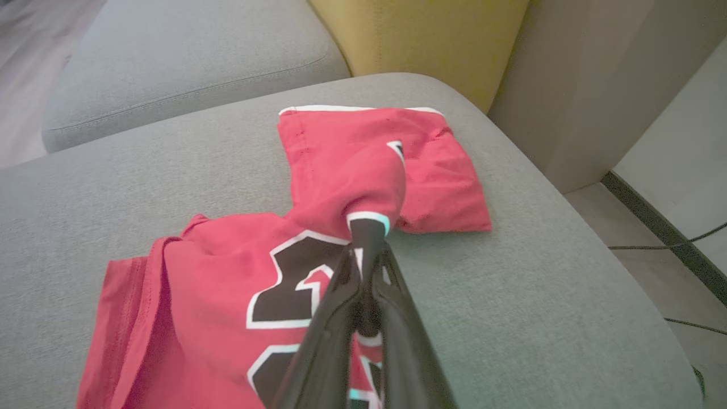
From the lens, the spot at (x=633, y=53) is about 39.7 cm away.
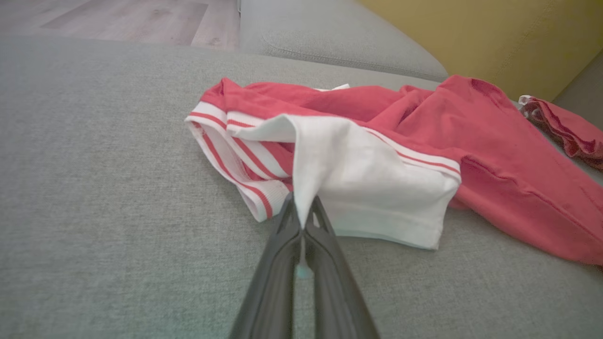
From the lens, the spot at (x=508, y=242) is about 17.3 cm away.
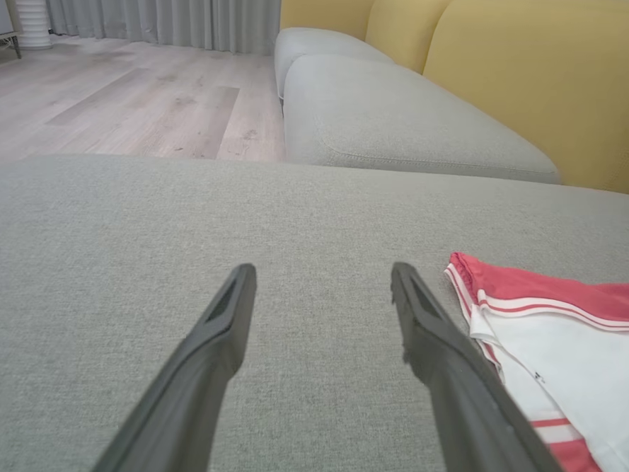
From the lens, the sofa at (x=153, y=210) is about 33.4 cm away.
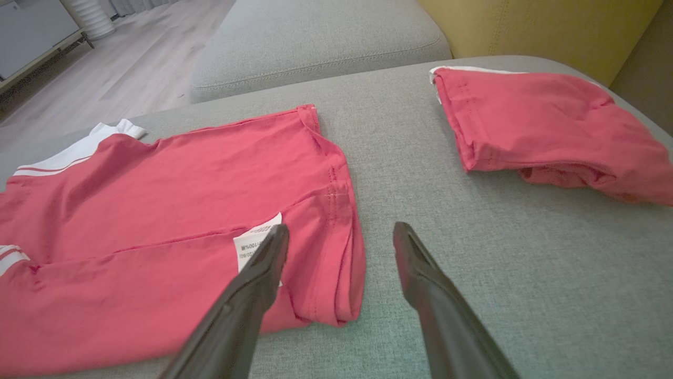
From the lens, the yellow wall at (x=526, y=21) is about 39.7 cm away.
